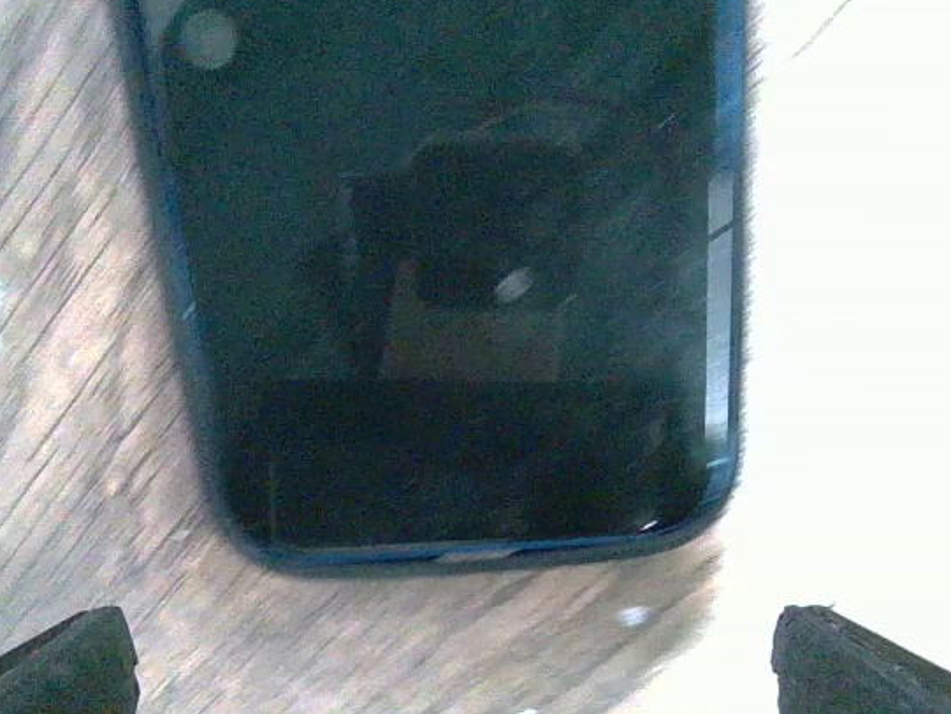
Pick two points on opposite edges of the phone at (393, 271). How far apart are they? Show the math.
Physical size ≈ 8.2 cm
Edge pixels: (166, 271), (742, 271)
Size in the image = 742 − 166 = 576 px
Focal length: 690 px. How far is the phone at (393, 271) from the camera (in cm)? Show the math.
Depth = focal length × physical size / size in the image = 690 × 8.2 / 576 = 9.8 cm
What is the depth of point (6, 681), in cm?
7.1
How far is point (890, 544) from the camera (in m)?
0.108
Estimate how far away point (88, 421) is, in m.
0.104
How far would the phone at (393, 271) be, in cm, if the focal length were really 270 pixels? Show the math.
Depth = focal length × physical size / size in the image = 270 × 8.2 / 576 = 3.8 cm
